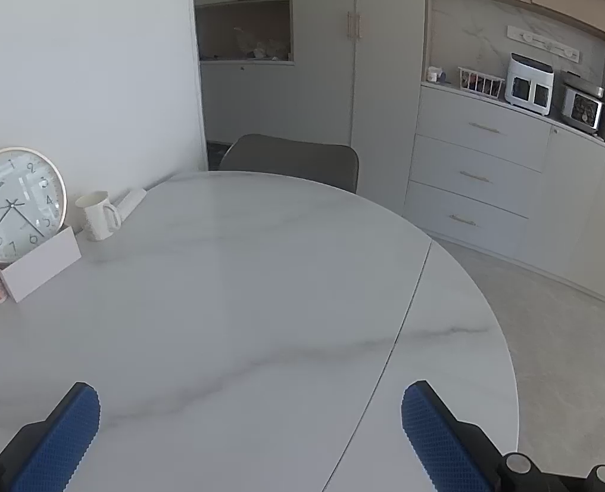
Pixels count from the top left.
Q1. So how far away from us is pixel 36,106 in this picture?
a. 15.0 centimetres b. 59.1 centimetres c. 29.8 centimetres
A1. b

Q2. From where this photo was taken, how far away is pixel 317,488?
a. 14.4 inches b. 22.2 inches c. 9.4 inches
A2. a

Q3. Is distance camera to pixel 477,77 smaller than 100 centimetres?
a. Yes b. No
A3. b

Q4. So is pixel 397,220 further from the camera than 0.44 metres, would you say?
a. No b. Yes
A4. b

